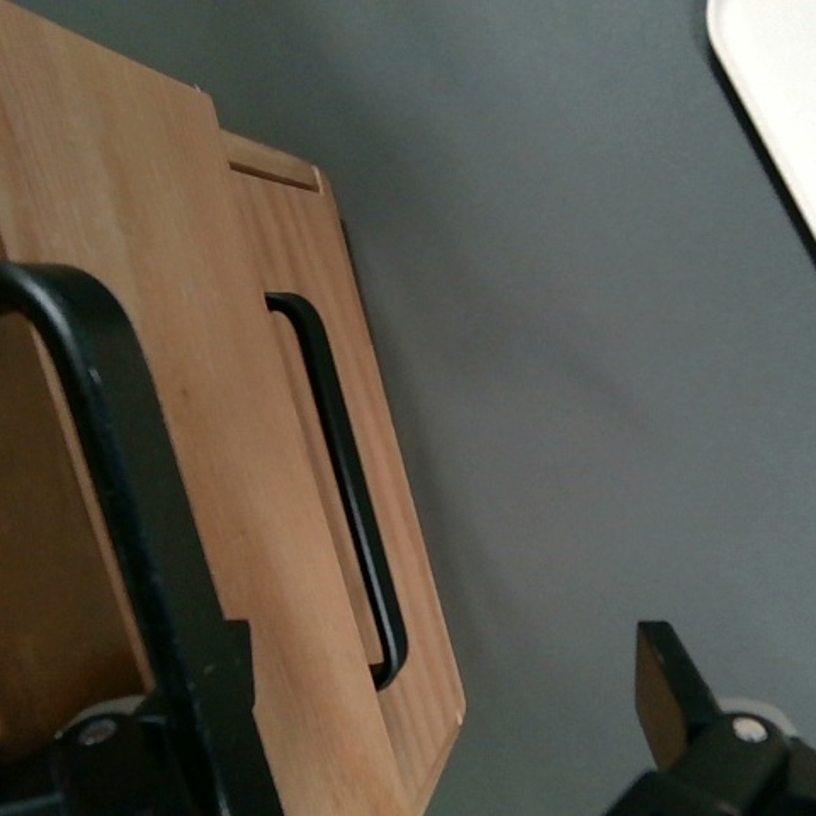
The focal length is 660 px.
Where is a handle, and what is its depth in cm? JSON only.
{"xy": [305, 318], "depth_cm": 27.0}
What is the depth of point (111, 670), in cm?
13.3
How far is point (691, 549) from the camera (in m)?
0.36
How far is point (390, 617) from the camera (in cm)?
27.2
